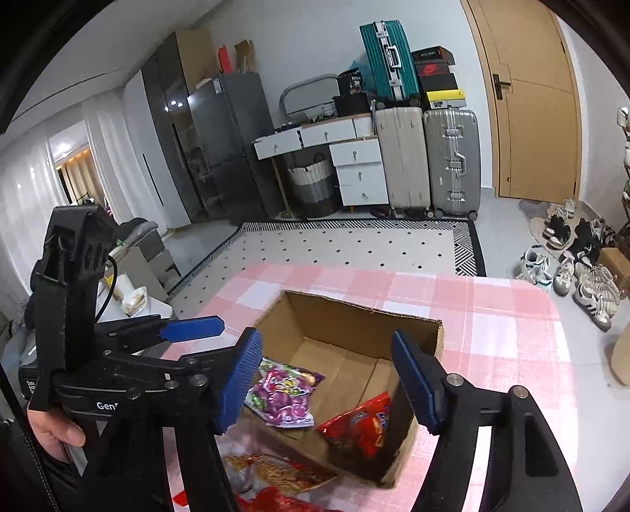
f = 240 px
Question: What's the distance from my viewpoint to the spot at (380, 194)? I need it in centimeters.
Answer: Approximately 190.4 centimeters

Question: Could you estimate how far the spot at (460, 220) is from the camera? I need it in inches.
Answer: Approximately 66.0 inches

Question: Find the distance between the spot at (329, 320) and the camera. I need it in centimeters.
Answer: Approximately 33.1 centimeters

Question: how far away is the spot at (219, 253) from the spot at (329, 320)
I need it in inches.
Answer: Approximately 85.4 inches

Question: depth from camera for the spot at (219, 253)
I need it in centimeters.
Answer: Approximately 221.0 centimeters

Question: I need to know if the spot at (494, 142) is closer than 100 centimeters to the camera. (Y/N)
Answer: N

